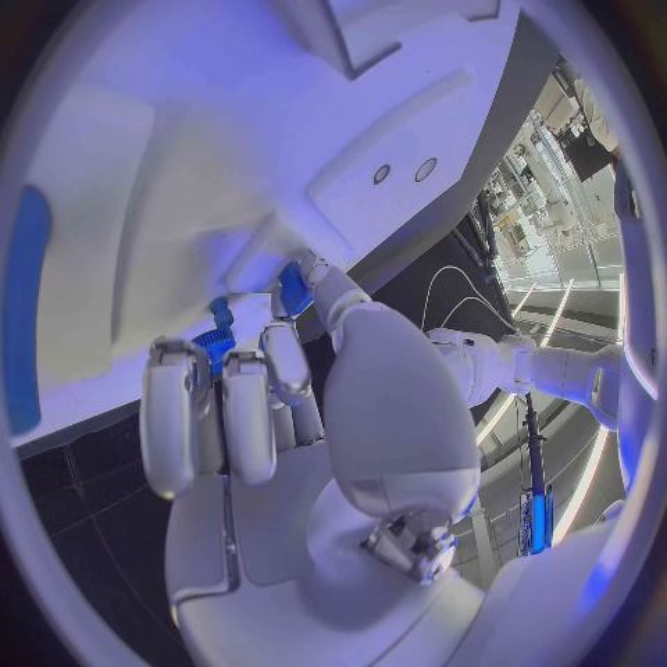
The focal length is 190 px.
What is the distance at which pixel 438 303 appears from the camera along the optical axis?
76.7cm

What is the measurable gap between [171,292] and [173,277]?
1.1cm

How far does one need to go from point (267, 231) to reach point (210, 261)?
0.03 m

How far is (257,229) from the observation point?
9.1 cm

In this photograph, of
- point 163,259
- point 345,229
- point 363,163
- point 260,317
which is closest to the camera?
point 163,259

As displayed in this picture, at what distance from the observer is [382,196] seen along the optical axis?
12.1cm

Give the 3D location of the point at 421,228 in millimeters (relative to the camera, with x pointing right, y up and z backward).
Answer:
(163, 144, -280)

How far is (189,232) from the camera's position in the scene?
0.06m

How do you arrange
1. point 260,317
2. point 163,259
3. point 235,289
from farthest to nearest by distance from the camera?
point 260,317 > point 235,289 > point 163,259

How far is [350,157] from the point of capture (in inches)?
3.10

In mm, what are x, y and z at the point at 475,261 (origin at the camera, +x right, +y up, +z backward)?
(544, 208, -539)

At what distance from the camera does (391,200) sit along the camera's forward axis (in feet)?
0.44

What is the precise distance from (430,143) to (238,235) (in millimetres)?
127

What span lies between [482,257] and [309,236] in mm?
742

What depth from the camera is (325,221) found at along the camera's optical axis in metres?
0.12

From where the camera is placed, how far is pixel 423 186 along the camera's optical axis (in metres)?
0.14

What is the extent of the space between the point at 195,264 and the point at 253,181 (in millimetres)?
46

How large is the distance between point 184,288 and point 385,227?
18.2cm

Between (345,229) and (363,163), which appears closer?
(363,163)

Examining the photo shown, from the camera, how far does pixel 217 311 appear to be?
4.67 inches

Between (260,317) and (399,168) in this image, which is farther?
(260,317)

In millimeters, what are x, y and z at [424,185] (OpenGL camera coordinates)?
(89, 108, -138)

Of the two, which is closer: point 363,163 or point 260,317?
point 363,163
